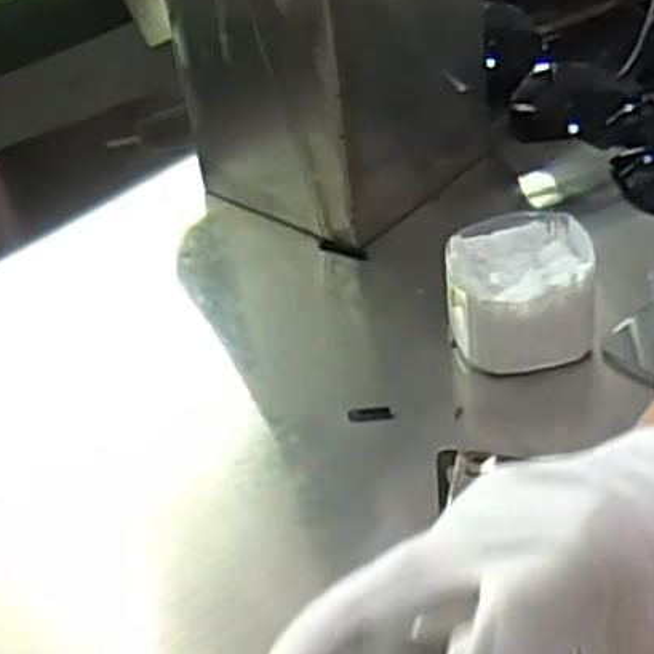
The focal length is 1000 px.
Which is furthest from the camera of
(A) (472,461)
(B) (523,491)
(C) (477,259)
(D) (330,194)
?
(D) (330,194)

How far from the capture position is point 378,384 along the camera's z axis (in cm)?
56.9

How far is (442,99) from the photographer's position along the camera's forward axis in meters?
0.704

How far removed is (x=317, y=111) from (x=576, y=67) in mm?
223

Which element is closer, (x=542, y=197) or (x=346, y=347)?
(x=346, y=347)

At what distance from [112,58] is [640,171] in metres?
0.417

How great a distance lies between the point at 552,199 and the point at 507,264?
0.508 feet

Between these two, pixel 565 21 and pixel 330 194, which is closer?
pixel 330 194

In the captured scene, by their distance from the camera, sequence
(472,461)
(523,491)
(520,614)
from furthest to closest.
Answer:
(472,461), (523,491), (520,614)

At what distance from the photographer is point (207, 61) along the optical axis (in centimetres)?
63.2

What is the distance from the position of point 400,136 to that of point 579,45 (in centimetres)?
20.1

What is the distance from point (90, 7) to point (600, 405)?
1.578ft

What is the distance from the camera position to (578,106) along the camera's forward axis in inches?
28.58

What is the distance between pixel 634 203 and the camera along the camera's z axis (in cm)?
66.7

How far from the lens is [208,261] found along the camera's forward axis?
0.662 meters

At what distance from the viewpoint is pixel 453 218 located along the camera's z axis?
68.9 centimetres

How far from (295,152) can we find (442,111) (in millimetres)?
115

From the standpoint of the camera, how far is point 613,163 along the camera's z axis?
2.294 ft

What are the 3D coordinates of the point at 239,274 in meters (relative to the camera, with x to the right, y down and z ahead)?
(-0.057, -0.035, 0.648)

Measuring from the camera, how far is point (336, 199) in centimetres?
65.1

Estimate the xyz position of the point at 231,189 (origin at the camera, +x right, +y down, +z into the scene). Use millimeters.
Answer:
(-69, -99, 713)

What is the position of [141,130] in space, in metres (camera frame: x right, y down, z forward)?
(-0.151, -0.161, 0.802)

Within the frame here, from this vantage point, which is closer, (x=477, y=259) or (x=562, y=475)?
(x=562, y=475)
